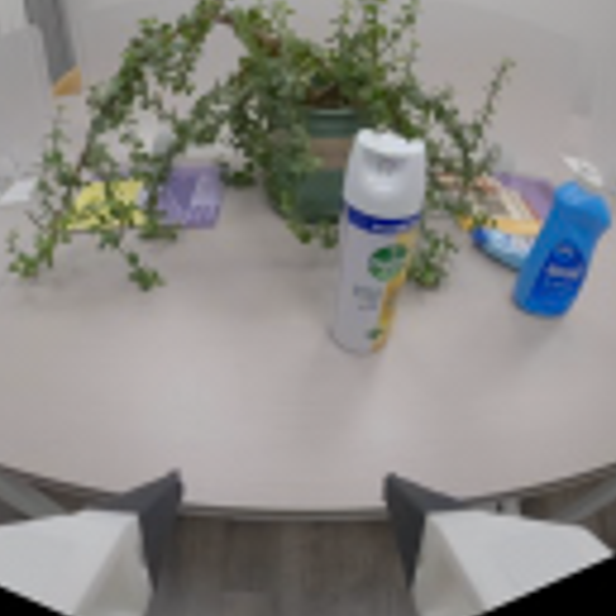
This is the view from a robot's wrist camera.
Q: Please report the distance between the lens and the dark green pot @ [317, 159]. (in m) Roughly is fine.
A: about 0.39 metres
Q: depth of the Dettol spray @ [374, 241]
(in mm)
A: about 319 millimetres
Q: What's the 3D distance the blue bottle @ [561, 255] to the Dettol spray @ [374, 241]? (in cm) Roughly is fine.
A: about 24 centimetres
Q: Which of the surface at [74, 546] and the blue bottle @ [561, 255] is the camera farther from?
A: the blue bottle @ [561, 255]
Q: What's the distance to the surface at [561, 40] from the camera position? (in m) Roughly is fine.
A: about 0.51 metres
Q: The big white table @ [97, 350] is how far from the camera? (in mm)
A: about 400 millimetres
